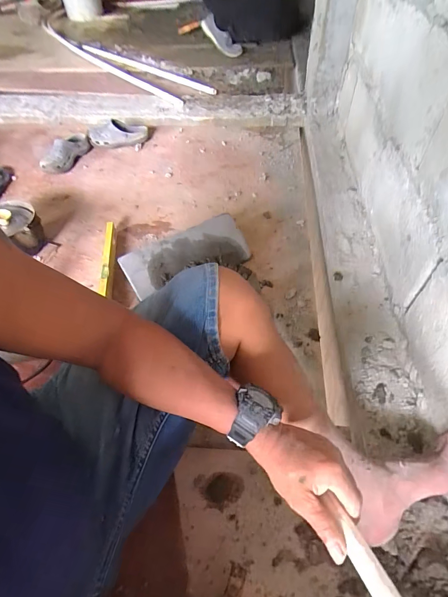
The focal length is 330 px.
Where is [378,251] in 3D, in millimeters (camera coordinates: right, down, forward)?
(386, -118, 836)

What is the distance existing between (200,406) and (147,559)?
0.26m

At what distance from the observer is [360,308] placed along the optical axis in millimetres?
742

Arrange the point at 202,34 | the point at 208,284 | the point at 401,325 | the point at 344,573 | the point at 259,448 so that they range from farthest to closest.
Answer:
the point at 202,34
the point at 401,325
the point at 344,573
the point at 208,284
the point at 259,448

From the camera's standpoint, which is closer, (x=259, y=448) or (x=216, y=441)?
(x=259, y=448)

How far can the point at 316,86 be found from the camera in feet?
4.89

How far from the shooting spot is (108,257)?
36.92 inches

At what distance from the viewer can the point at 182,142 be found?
1.37 m

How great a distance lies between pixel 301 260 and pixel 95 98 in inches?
56.84

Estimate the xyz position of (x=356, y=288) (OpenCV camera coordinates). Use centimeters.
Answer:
(32.4, -2.5, 81.3)

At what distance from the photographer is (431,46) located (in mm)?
714

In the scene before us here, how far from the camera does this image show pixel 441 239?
0.57m

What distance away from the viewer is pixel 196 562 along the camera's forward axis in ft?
1.66

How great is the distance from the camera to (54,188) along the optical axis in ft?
4.02

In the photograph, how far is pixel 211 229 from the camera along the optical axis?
90.1 centimetres

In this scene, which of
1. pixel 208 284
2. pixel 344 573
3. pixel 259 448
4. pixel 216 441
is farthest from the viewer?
pixel 216 441

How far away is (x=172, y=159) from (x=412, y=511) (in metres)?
1.29

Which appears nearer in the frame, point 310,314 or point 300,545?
point 300,545

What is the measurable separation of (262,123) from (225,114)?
0.18 m

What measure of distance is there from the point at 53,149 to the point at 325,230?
105.3 cm

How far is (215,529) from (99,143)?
4.529ft

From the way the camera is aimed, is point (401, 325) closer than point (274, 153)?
Yes

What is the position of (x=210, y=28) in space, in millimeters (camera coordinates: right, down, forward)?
(-83, -1639, 2009)
